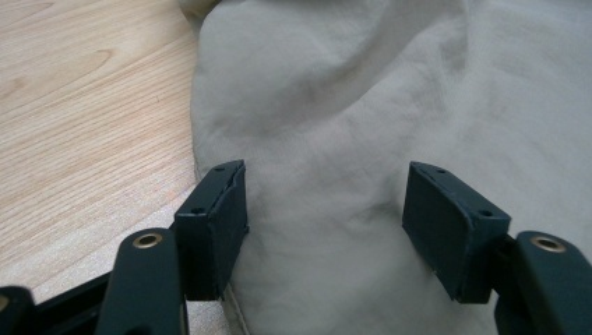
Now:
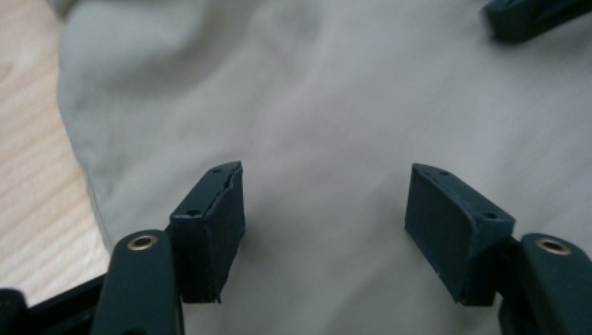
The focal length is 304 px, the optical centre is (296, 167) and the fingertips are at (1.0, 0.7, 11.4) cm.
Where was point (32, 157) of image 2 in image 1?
[129, 159]
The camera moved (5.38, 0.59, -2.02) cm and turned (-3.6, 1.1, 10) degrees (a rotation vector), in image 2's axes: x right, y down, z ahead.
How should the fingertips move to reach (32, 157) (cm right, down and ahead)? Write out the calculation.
In image 1: (129, 159)
Lens distortion: small
Corrected for the turn = (129, 159) rotated by (3.6, -1.1, -10) degrees = (121, 170)
Parallax in x = 121 − 32 = 89 px
Pixels from centre = 121 − 296 = -175 px
Depth = (focal length × move right − pixels from centre × move ahead) / parallax = (304 × 5.38 − (-175) × (-2.02)) / 89 = (1635.52 − 353.5) / 89 = 1282.02 / 89 = 14.4 cm
Right of the camera = (x − centre x) × depth / focal length = (32 − 296) × 14.4 / 304 = -12.5 cm
Down from the camera = (y − centre y) × depth / focal length = (157 − 167) × 14.4 / 304 = -0.5 cm
From the fingertips = (right, down, depth) − fingertips = (-12.5, -0.5, 14.4) − (1.0, 0.7, 11.4) = (-13.5, -1.2, 3.0) cm
Between the fingers? no
